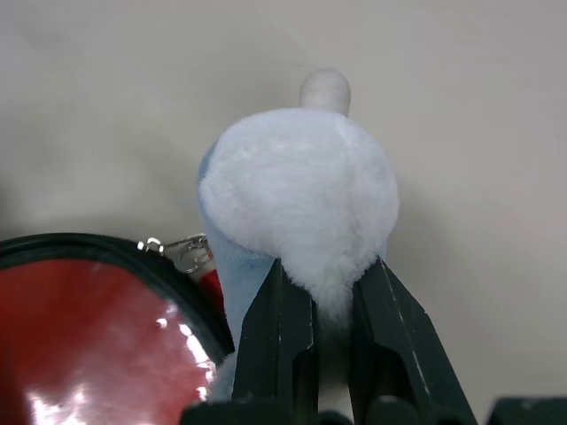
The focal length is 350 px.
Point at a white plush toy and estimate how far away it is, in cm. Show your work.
Pixel: (298, 189)
Opposite edges: (277, 110), (343, 382)
Span in the image = sqrt((343 - 277)^2 + (382 - 110)^2) = 280 px
Real span: about 6.2 cm
Distance from the camera = focal length * real span / span in the image = 350 * 6.2 / 280 = 7.8 cm
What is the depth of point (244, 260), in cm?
8.6
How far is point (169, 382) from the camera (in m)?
0.141
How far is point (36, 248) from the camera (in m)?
0.160
